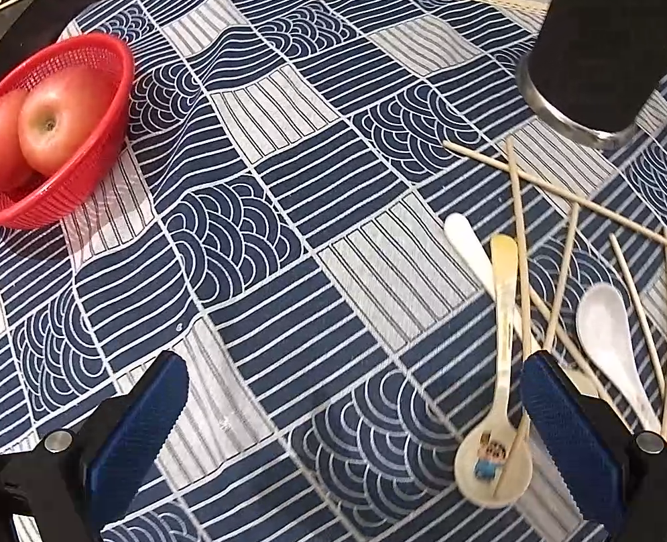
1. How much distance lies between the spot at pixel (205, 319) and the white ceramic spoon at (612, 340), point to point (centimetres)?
23.1 cm
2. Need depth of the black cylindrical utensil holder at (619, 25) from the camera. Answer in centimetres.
17.4 cm
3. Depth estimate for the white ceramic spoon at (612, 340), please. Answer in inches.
7.6 in
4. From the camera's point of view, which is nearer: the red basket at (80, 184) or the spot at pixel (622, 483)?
the spot at pixel (622, 483)
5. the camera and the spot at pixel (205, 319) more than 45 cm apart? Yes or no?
no
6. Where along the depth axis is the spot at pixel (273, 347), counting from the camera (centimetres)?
21.8 cm
